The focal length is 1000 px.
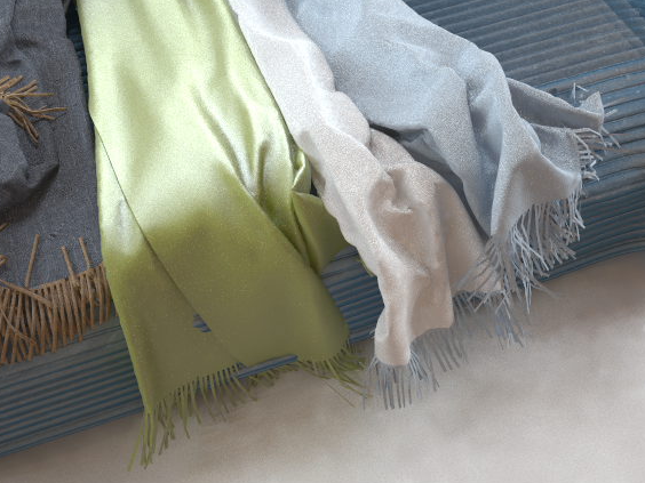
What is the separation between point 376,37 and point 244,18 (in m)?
0.24

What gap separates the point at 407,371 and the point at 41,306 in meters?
0.51

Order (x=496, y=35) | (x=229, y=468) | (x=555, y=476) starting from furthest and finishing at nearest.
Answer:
(x=496, y=35), (x=229, y=468), (x=555, y=476)

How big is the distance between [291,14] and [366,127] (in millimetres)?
391

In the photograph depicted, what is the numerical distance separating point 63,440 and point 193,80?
0.57 m

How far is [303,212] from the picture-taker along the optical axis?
1.40 metres

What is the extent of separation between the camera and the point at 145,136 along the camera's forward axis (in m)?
1.48

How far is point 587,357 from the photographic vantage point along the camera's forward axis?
1.54 m

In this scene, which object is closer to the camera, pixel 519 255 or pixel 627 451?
pixel 627 451

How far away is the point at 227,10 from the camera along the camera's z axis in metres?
1.67

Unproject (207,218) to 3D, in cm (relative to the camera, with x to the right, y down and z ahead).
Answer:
(-16, -3, 140)

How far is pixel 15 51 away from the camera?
5.48ft

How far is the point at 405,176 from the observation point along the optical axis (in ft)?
4.59

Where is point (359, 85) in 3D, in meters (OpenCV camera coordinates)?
(0.06, -0.24, 1.55)

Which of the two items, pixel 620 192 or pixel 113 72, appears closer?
pixel 620 192

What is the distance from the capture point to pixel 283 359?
1.57 meters

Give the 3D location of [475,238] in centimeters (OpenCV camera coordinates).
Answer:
(22, 0, 144)

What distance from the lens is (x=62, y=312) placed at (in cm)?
145

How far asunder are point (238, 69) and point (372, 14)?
0.78 ft

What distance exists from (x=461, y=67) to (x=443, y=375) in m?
0.46

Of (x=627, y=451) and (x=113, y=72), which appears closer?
(x=627, y=451)

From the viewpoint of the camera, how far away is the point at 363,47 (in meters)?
1.55

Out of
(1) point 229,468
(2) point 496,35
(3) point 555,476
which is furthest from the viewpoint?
(2) point 496,35
